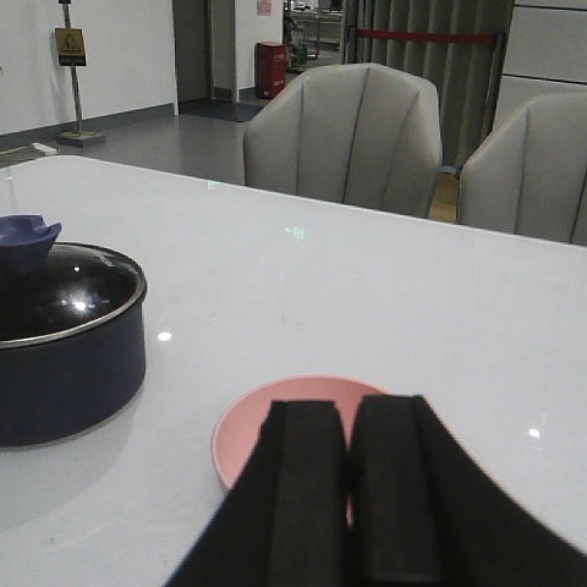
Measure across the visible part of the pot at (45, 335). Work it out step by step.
Real span ≈ 16.2 cm
Opposite edges: (46, 226), (46, 440)
Span in the image = 440 − 226 = 214 px
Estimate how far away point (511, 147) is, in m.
1.201
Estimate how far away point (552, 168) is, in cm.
121.2
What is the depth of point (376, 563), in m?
0.072
